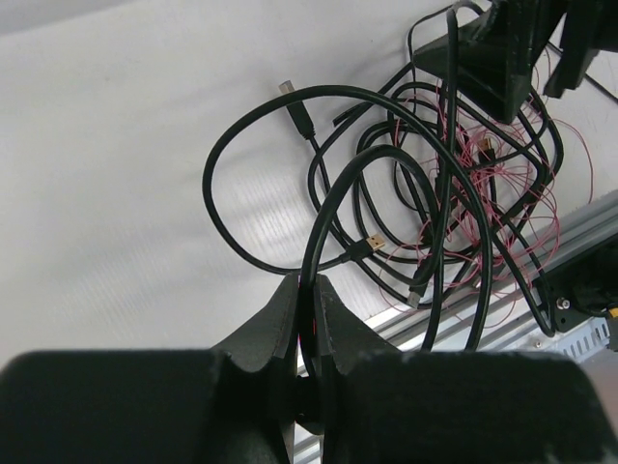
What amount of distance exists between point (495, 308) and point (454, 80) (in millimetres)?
282

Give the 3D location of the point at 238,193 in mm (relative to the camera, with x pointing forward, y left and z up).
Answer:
(360, 58, 46)

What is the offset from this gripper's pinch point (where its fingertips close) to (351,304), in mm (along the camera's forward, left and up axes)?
(236, -55, -47)

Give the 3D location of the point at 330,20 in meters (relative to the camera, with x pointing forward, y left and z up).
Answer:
(0.372, -0.032, 0.222)

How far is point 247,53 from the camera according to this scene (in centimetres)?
35.7

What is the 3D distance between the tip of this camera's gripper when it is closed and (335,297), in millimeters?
38

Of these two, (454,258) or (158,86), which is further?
(454,258)

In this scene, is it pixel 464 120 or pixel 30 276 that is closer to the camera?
pixel 30 276

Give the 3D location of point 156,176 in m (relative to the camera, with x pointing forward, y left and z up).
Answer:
(0.345, 0.130, 0.060)

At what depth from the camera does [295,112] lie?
0.339m

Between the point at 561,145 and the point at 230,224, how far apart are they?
38.9 centimetres

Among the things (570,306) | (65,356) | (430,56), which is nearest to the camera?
(65,356)

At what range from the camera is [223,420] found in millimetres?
38

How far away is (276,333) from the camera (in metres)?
0.086

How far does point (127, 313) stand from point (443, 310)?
31.9cm

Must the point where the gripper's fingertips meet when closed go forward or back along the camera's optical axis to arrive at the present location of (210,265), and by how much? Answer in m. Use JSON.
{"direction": "forward", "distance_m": 0.207}

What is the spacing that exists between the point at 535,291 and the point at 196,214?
0.387m

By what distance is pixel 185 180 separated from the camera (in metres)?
0.350

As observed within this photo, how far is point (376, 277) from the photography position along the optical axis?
0.378 metres

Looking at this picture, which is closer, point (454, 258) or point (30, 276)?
point (30, 276)

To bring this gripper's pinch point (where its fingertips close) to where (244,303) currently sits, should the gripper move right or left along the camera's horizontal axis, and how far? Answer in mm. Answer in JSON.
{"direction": "left", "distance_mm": 51}

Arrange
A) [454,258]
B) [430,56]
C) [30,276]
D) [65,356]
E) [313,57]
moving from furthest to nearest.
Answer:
[454,258]
[313,57]
[30,276]
[430,56]
[65,356]

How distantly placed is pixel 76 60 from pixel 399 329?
39.8 cm

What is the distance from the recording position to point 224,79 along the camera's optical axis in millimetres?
354

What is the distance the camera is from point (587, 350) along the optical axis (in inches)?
17.37

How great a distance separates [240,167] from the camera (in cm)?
35.9
